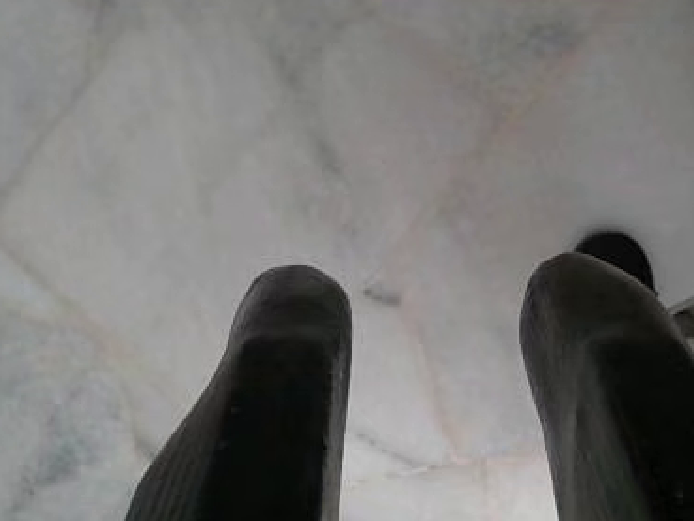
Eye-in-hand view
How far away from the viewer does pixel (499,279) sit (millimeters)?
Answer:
about 648 mm
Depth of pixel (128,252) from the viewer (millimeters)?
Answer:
about 721 mm
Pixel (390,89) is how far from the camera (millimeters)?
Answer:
about 654 mm
